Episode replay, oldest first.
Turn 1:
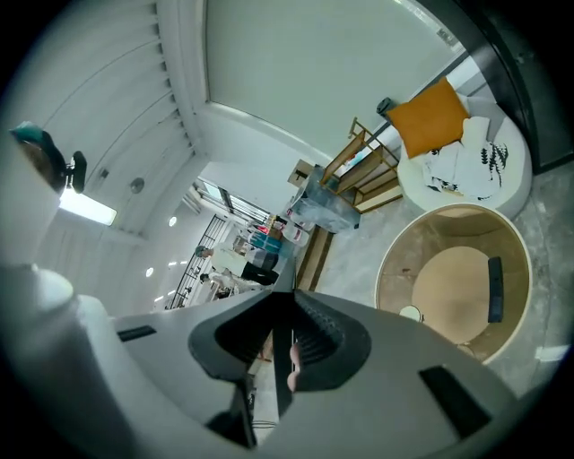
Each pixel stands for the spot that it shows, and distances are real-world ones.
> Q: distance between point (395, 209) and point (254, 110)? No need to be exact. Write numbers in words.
One hundred ninety-four centimetres.
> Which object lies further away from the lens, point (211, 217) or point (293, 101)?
Point (211, 217).
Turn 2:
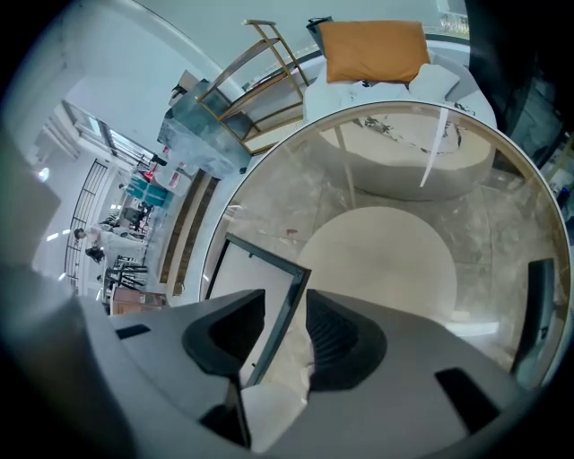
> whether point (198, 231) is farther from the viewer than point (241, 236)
Yep.
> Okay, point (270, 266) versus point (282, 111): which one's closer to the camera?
Point (270, 266).
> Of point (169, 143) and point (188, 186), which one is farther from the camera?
Point (188, 186).
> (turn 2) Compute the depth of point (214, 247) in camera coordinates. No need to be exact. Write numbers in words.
Twenty-six centimetres.
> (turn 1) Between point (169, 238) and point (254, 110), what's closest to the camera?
Point (254, 110).
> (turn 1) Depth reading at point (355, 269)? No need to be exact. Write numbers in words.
One hundred twenty-five centimetres.
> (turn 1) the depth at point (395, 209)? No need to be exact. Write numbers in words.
One hundred seven centimetres.
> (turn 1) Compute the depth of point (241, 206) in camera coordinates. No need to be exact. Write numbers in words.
Five hundred seventeen centimetres.
